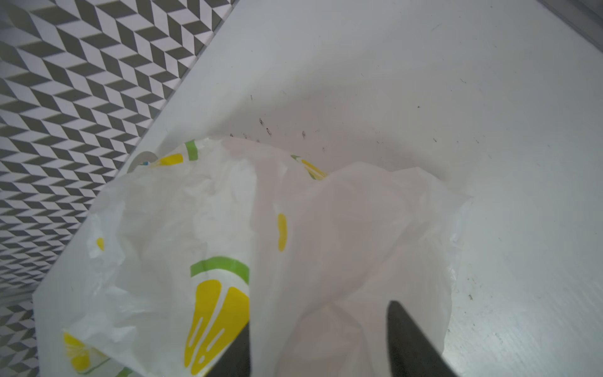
Operator: Work out which of the point at (101, 112) and the point at (513, 281) is closer to the camera.
Robot: the point at (513, 281)
Operator: Work out which of the point at (396, 129) and the point at (114, 49) is closer to the camera.
Robot: the point at (396, 129)
Operator: Work out which of the point at (128, 58) and the point at (347, 23) is closer to the camera.
Robot: the point at (347, 23)
Operator: From the camera, how far is the point at (464, 315)?
Robot: 172 mm
